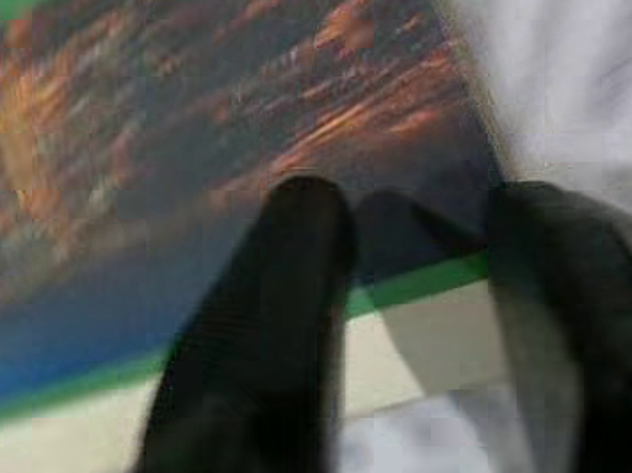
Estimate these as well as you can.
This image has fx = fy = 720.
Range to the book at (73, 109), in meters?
0.14

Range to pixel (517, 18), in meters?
0.10

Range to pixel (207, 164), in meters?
0.13

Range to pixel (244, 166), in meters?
0.13

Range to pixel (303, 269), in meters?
0.08

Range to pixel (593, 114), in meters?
0.10

